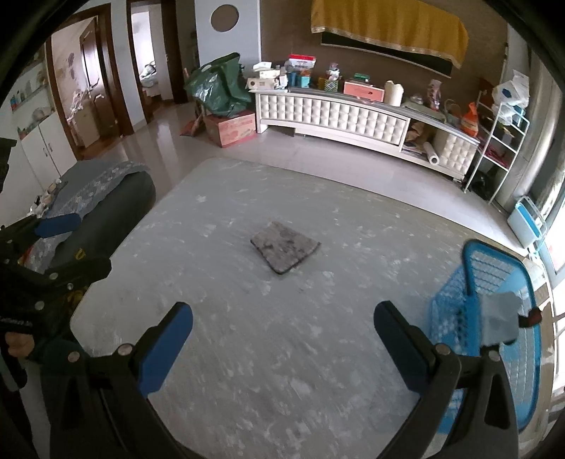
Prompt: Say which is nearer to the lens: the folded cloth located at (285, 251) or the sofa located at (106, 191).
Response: folded cloth

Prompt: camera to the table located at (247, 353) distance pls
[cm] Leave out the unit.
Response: 25

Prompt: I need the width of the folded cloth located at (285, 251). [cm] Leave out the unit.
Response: 8

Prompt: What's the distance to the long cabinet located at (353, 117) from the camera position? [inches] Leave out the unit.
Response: 50

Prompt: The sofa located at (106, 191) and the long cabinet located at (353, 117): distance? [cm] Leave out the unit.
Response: 146

